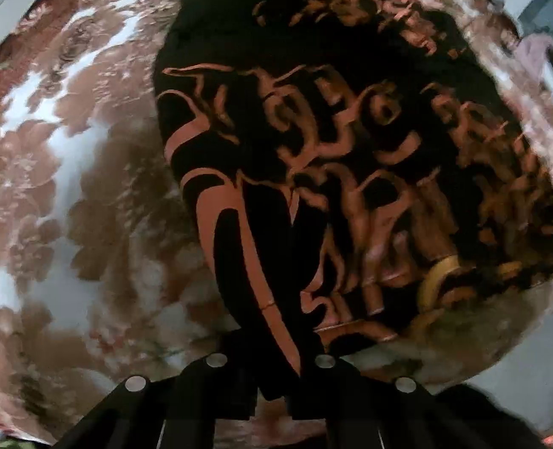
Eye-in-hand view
- What's the distance from my viewpoint to the point at (303, 55) in inches?
- 10.3 inches
- Which one is more distant from the lens: the point at (423, 76) or the point at (139, 172)?
- The point at (423, 76)
- The point at (268, 30) and the point at (303, 55): distance in inches?
- 2.6 inches
- For the point at (199, 31) and the point at (191, 251), how much farther from the camera is the first in inches?
- 2.8 inches
